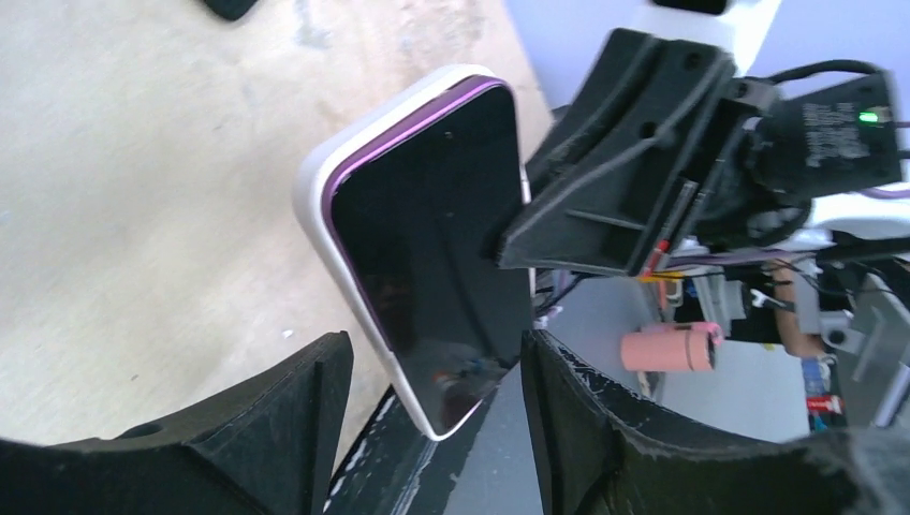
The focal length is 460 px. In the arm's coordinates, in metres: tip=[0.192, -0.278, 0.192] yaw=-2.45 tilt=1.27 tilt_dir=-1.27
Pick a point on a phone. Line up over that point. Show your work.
Phone: pixel (412, 185)
Where the gripper would land: (402, 342)
Offset right in the picture ≈ -0.026 m, ignoring height (the point only appears right of the landing spot because of the viewpoint)
Offset up in the picture ≈ 0.041 m
Picture right, in the arm's axes = (cos(yaw), sin(yaw)) = (cos(-2.45), sin(-2.45)) = (-0.770, -0.638)
Picture up, in the arm's axes = (-sin(yaw), cos(yaw)) = (0.638, -0.770)
Move = offset right × picture right + offset up × picture up = -0.026 × (-0.770, -0.638) + 0.041 × (0.638, -0.770) = (0.046, -0.015) m
Goal = tip + move = (0.192, -0.278) + (0.046, -0.015) = (0.238, -0.293) m
Distance to move = √(0.046² + (-0.015)²) = 0.048 m
Lined up before the move (within 0.02 m)? 0.048 ≥ 0.02, so no
